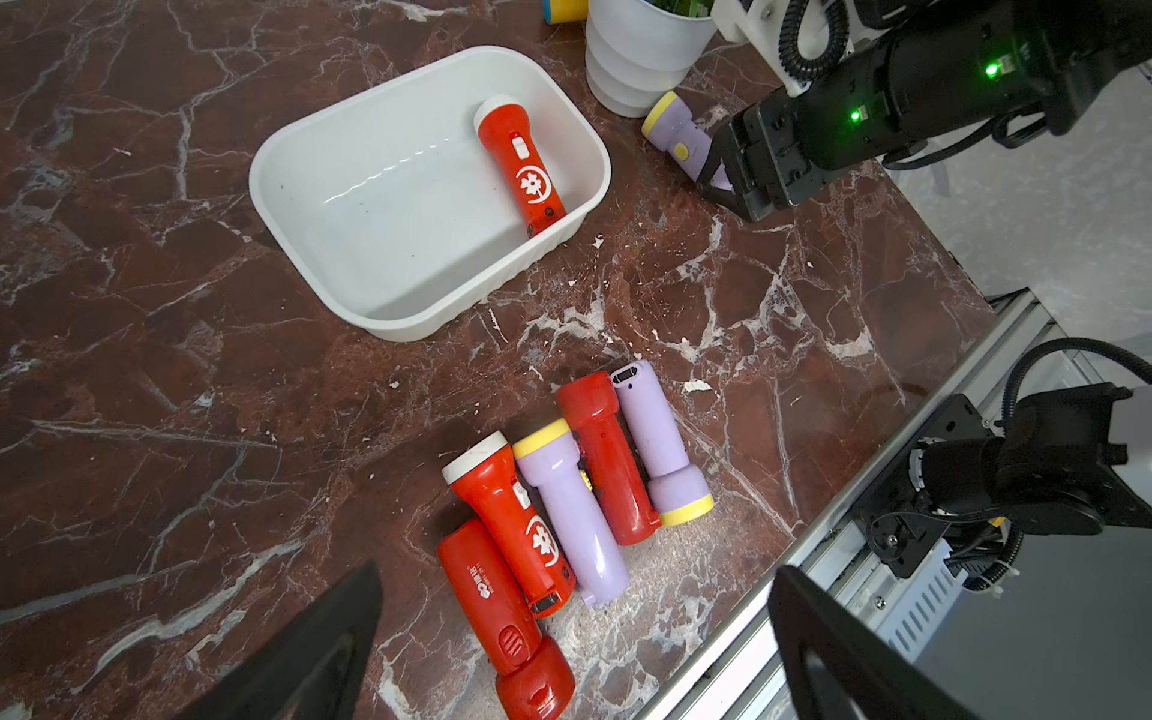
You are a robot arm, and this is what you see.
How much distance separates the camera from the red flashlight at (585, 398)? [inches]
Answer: 12.0
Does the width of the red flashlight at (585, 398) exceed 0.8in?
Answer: Yes.
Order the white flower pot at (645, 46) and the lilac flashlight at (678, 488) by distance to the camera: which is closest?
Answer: lilac flashlight
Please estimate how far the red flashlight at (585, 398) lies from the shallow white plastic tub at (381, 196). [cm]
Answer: 24.0
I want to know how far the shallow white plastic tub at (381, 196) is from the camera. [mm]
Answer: 347
